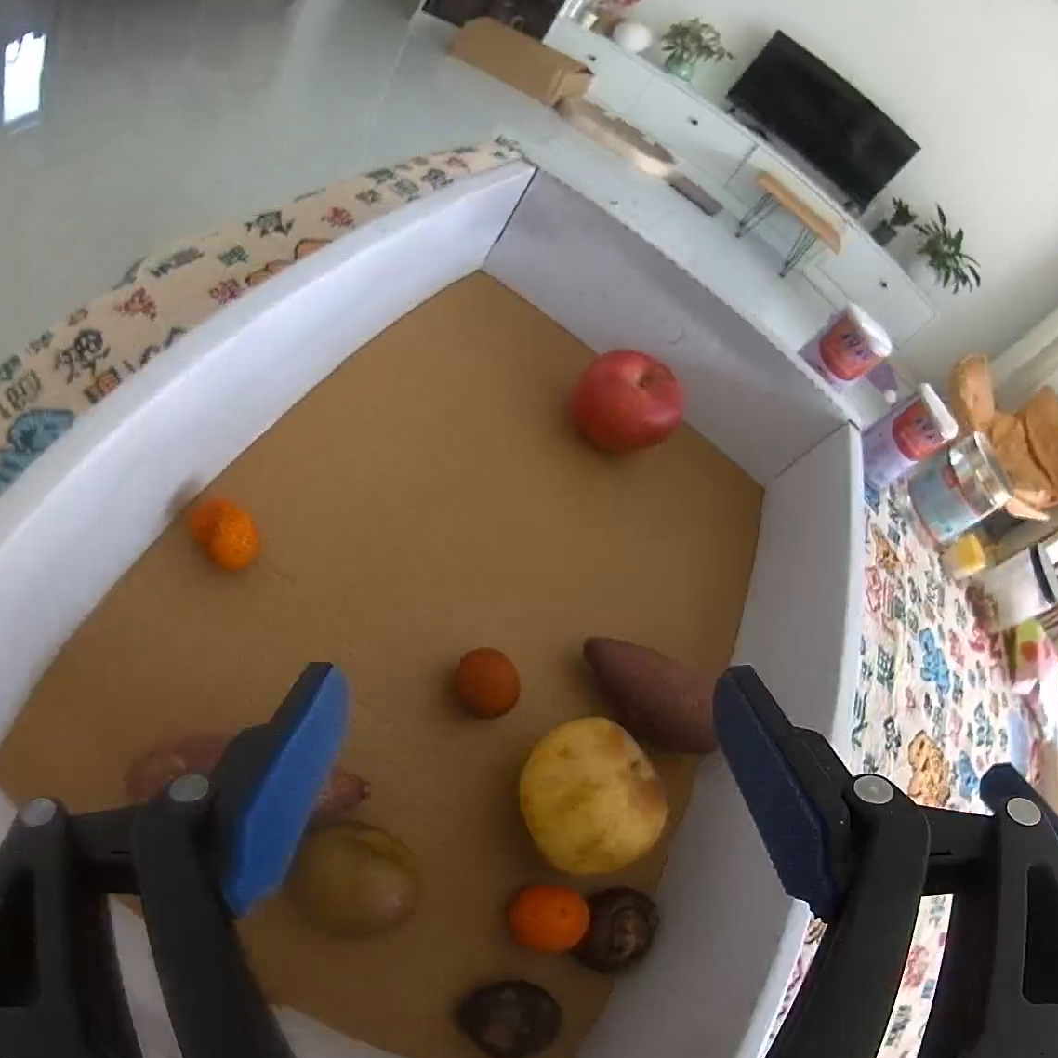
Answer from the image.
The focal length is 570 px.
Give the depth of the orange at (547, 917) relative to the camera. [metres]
approximately 0.197m
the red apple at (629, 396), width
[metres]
approximately 0.068m
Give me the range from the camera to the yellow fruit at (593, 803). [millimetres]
approximately 198mm
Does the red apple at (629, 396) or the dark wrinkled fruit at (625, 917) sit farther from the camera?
the red apple
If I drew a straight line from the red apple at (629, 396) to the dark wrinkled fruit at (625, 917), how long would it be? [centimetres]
approximately 28.0cm
